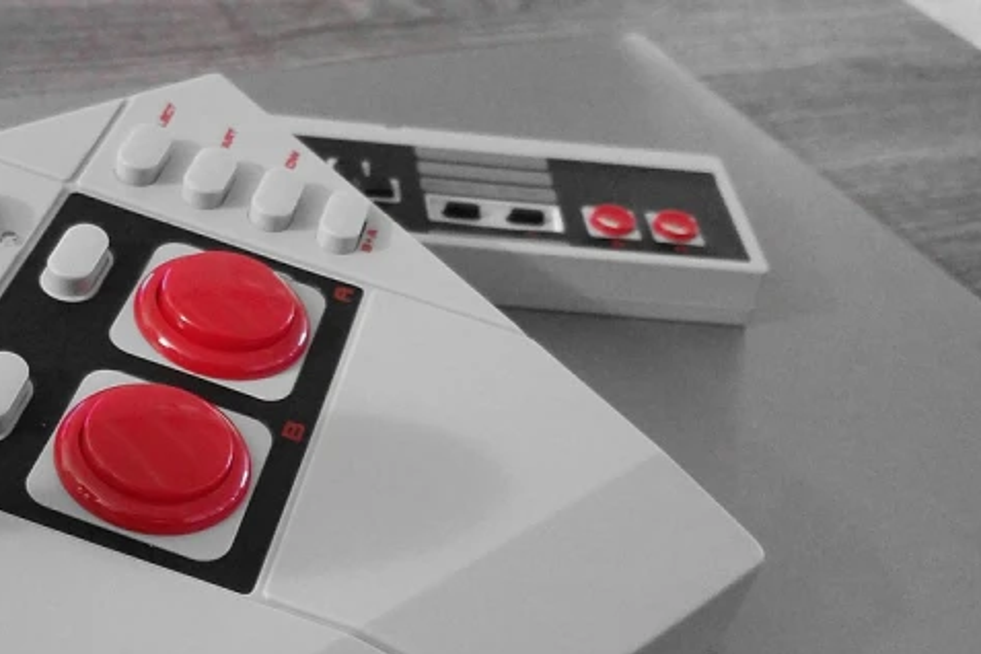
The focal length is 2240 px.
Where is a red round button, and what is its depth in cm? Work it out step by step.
Location: (153, 459)
Opposite edges: (56, 439), (251, 480)
Apparent size = √((251 − 56)² + (480 − 439)²) = 199 px
Actual size ≈ 2.9 cm
Distance = focal length × actual size ÷ apparent size = 2240 × 2.9 ÷ 199 = 32.6 cm
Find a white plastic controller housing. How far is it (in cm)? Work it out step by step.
Location: (562, 216)
Opposite edges: (286, 126), (764, 274)
Apparent size = √((764 − 286)² + (274 − 126)²) = 500 px
Actual size ≈ 9.1 cm
Distance = focal length × actual size ÷ apparent size = 2240 × 9.1 ÷ 500 = 40.8 cm
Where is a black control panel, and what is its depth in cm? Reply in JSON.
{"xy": [91, 350], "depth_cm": 34.3}
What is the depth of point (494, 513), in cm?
32.8
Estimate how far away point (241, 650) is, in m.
0.304
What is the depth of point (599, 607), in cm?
32.0
